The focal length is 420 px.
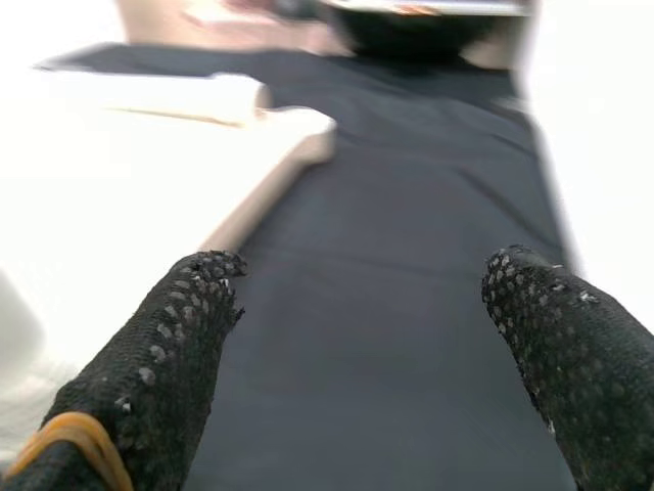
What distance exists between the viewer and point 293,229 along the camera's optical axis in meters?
0.325

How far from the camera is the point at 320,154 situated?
16.30 inches

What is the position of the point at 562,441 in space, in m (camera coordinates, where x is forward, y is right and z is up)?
(0.073, 0.042, -0.036)

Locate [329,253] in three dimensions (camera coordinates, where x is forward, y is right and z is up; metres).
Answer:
(0.305, 0.001, -0.009)

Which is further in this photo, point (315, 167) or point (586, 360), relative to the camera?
point (315, 167)

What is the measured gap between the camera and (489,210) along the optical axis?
35.1 cm

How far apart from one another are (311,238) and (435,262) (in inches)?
3.71

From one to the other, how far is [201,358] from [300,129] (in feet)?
1.179

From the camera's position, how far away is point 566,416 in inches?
2.76

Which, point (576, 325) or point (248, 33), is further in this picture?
point (248, 33)

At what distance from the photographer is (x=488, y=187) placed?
378mm

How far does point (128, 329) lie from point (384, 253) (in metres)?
0.252

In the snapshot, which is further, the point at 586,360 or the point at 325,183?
the point at 325,183

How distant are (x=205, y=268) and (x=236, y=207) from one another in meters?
0.240

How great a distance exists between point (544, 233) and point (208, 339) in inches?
12.25

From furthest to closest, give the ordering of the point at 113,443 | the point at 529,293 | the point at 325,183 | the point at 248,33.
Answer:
the point at 248,33 > the point at 325,183 > the point at 529,293 > the point at 113,443

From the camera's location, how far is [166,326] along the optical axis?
6.7 centimetres

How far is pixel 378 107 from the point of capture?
1.723 ft

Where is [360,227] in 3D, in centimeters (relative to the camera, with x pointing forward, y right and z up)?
(33.2, 2.6, 1.1)

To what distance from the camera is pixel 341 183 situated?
0.382 metres

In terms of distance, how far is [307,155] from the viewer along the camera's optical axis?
40.4 centimetres

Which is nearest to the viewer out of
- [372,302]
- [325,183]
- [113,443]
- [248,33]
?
[113,443]

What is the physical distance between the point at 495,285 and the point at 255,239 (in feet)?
0.775
